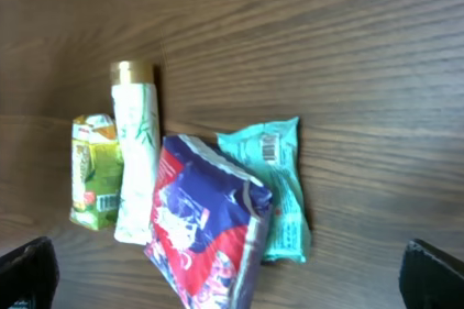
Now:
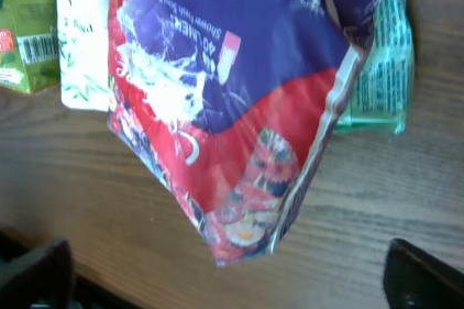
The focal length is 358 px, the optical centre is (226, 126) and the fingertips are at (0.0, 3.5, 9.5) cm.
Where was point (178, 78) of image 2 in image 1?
[184, 226]
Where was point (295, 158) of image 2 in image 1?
[232, 266]
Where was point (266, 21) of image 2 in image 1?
[217, 205]
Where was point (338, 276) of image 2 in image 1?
out of view
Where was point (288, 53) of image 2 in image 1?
[226, 218]
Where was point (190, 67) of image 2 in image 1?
[190, 221]
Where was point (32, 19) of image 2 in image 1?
[107, 185]
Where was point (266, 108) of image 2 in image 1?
[218, 241]
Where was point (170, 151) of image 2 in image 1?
[178, 263]
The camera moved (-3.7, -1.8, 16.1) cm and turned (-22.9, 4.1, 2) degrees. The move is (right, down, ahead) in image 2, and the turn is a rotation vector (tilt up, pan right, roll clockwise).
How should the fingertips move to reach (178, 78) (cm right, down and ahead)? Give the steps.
Match in image 1: (184, 226)
Lens distortion: small
Corrected for the turn = (184, 226) rotated by (22.9, -4.1, -2) degrees = (160, 82)
Disparity in x = 160 - 178 = -18 px
Pixels from centre = 160 - 226 = -66 px
Depth = (focal length · move right - pixels from centre · move ahead) / disparity = (358 · (-3.7) - (-66) · 16.1) / (-18) = (-1324.6 - (-1062.6)) / (-18) = -262 / (-18) = 14.6 cm
Right of the camera = (x - centre x) · depth / focal length = (178 - 226) · 14.6 / 358 = -2.0 cm
Down from the camera = (y - centre y) · depth / focal length = (78 - 126) · 14.6 / 358 = -2.0 cm
From the fingertips = (right, down, depth) - fingertips = (-2.0, -2.0, 14.6) - (0.0, 3.5, 9.5) = (-2.0, -5.5, 5.1) cm
Is that point where the fingertips would close? no
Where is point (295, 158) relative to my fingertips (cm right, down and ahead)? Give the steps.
Match in image 1: (232, 266)
Lens distortion: small
Corrected for the turn = (232, 266) rotated by (22.9, -4.1, -2) degrees = (209, 117)
Disparity in x = 209 - 295 = -86 px
Pixels from centre = 209 - 226 = -17 px
Depth = (focal length · move right - pixels from centre · move ahead) / disparity = (358 · (-3.7) - (-17) · 16.1) / (-86) = (-1324.6 - (-273.7)) / (-86) = -1050.9 / (-86) = 12.2 cm
Right of the camera = (x - centre x) · depth / focal length = (295 - 226) · 12.2 / 358 = 2.4 cm
Down from the camera = (y - centre y) · depth / focal length = (158 - 126) · 12.2 / 358 = 1.1 cm
From the fingertips = (right, down, depth) - fingertips = (2.4, 1.1, 12.2) - (0.0, 3.5, 9.5) = (2.4, -2.4, 2.7) cm
Is that point where the fingertips would close? no
